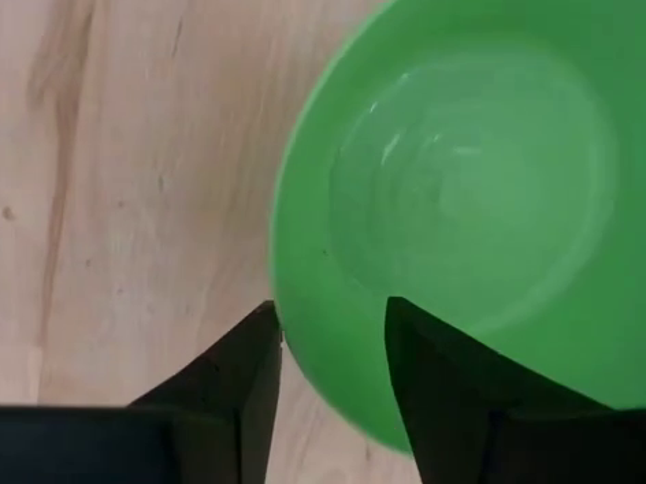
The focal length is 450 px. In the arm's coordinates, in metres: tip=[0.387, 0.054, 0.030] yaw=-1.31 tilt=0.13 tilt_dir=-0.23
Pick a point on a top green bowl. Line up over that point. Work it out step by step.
Top green bowl: pixel (501, 175)
Going straight down, the gripper lands at: (326, 306)
Gap right in the image ≈ 0.050 m
Gap up in the image ≈ 0.032 m
Image right, in the arm's axes = (cos(yaw), sin(yaw)) = (cos(-1.31), sin(-1.31)) = (0.258, -0.966)
Image up, in the arm's axes = (-sin(yaw), cos(yaw)) = (0.966, 0.258)
Move = gap right × image right + gap up × image up = 0.050 × (0.258, -0.966) + 0.032 × (0.966, 0.258) = (0.044, -0.040) m
New position = tip + move = (0.387, 0.054) + (0.044, -0.040) = (0.431, 0.014) m
Length of the move = √(0.044² + (-0.040)²) = 0.059 m
Already lined up (within 0.02 m)? 0.059 ≥ 0.02, so no
